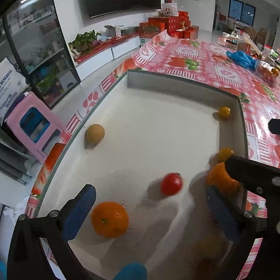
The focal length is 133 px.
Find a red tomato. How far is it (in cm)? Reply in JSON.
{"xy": [171, 183], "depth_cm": 12.6}
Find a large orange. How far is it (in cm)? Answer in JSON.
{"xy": [109, 219], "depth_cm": 10.1}
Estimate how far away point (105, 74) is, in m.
1.292
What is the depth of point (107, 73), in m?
1.312
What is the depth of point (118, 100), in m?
0.219
